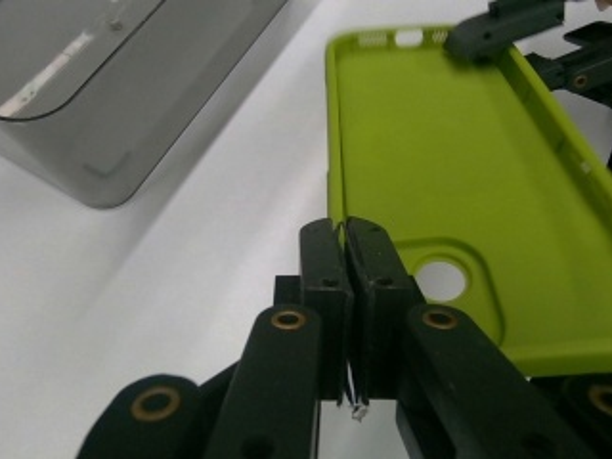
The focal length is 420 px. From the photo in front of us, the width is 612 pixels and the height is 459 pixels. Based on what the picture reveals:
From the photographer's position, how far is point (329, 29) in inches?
12.03

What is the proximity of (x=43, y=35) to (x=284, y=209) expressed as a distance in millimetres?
200

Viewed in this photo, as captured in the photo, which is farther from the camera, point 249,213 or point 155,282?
point 249,213

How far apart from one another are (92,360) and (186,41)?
174 millimetres

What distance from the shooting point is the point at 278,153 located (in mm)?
269

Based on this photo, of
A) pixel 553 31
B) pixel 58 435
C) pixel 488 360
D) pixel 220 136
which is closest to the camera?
pixel 488 360

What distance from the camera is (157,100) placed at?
0.703 ft

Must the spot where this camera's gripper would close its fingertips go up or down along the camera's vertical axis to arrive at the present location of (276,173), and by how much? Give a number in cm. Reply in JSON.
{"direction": "up", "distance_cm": 4.3}

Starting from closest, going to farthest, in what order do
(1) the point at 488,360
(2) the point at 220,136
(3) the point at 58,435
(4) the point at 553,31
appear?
(1) the point at 488,360 → (3) the point at 58,435 → (2) the point at 220,136 → (4) the point at 553,31

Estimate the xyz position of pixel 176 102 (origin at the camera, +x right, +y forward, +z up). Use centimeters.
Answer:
(-7.4, 23.4, 7.2)

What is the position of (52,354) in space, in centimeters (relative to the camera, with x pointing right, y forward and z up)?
(-13.4, 21.5, -6.6)

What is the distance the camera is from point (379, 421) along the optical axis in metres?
0.229

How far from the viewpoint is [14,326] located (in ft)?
0.711

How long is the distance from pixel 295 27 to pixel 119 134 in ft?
0.543

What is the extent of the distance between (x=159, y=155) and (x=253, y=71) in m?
0.090

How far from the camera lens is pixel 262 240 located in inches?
9.85

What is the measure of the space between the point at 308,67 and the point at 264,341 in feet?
0.857

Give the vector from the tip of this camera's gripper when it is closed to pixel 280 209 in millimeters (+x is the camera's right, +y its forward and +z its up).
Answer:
(-23, 144, 20)

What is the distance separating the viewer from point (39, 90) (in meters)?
0.259

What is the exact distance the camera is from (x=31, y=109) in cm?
25.4

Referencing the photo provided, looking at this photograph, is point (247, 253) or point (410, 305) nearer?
point (410, 305)

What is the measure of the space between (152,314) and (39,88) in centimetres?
16.4

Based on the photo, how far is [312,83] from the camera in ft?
0.949

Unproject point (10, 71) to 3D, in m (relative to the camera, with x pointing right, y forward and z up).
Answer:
(-0.189, 0.260, 0.101)

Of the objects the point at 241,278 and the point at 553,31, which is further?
the point at 553,31

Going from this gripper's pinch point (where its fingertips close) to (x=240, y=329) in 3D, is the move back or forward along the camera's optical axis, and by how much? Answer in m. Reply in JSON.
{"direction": "forward", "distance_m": 0.119}

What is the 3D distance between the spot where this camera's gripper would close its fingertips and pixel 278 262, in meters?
0.136
